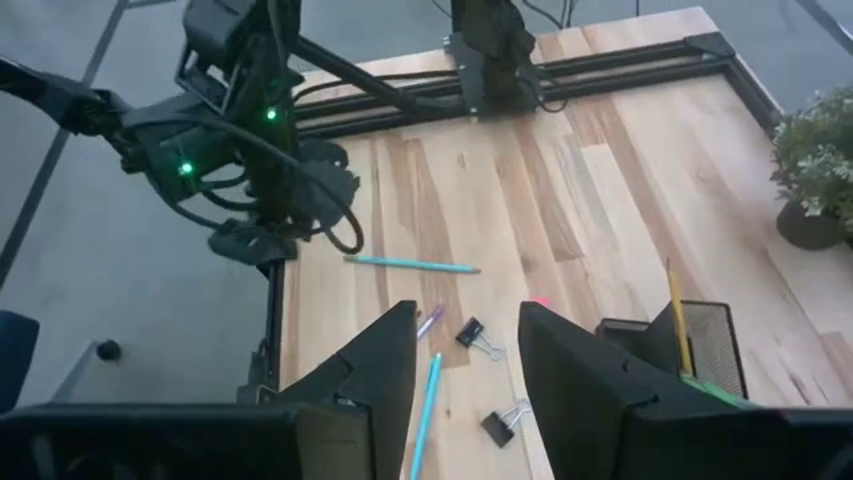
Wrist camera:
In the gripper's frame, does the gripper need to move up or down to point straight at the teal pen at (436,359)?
Down
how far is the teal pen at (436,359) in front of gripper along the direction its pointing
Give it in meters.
0.337 m
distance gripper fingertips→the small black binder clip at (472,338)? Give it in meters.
0.425 m
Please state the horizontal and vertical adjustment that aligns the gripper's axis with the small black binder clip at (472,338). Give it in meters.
Right: 0.042 m, down: 0.235 m
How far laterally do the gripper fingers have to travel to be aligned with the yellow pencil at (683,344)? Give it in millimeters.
Right: 241 mm
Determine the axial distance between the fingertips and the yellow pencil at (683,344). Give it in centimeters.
26.5 cm
